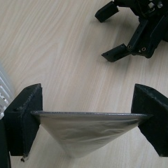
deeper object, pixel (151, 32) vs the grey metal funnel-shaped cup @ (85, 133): pixel (151, 32)
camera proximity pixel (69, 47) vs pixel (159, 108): pixel (159, 108)
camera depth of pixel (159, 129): 7.5 cm
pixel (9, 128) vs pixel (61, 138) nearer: pixel (9, 128)
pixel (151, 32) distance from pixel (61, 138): 19.0 cm
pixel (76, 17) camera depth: 30.9 cm
